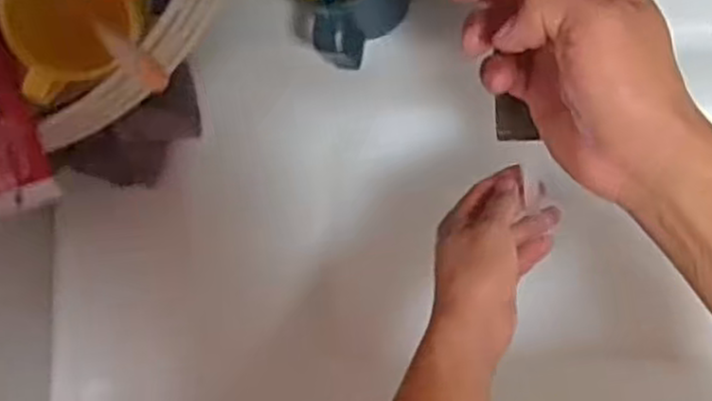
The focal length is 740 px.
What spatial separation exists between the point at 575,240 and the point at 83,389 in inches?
17.58

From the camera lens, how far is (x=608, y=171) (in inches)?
13.09

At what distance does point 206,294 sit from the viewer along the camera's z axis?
729 mm

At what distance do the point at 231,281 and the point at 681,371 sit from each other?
0.429 meters

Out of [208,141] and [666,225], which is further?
[208,141]

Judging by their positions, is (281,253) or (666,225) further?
(281,253)

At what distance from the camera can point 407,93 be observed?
85.4 centimetres

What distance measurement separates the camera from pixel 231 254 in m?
0.745

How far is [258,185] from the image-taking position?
0.783m

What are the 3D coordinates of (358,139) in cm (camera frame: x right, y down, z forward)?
(0.5, -6.6, 83.2)

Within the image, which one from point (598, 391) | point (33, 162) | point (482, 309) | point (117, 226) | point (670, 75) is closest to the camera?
point (670, 75)

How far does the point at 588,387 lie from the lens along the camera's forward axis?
0.626m

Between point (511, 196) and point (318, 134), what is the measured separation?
33.9cm

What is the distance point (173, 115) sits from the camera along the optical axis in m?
0.646

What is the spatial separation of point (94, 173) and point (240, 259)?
156mm

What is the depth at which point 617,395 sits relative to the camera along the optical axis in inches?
24.23

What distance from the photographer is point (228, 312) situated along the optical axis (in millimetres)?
738

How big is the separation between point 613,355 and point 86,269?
1.531 ft

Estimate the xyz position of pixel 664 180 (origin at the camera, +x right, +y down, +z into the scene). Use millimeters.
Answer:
(137, -9, 314)

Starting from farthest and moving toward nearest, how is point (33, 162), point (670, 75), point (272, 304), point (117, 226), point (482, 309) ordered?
point (272, 304) > point (117, 226) > point (33, 162) > point (482, 309) > point (670, 75)

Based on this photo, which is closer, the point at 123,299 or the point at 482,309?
the point at 482,309

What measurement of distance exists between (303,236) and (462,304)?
0.337 metres

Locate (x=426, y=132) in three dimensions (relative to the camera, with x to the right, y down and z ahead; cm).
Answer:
(8.1, -7.6, 83.3)
